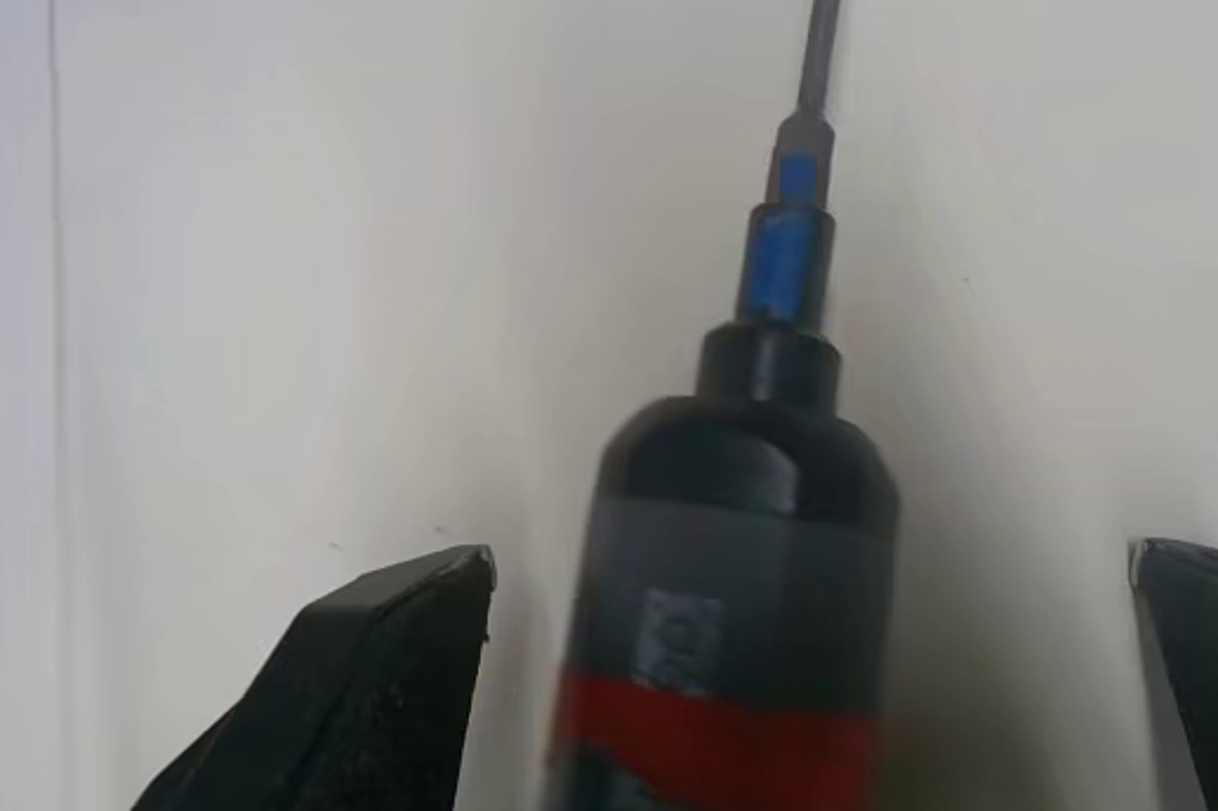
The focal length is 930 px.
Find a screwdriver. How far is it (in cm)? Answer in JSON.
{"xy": [712, 750], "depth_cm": 8.0}
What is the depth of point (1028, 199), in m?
0.12
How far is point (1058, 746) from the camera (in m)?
0.10
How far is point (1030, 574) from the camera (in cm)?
10.9
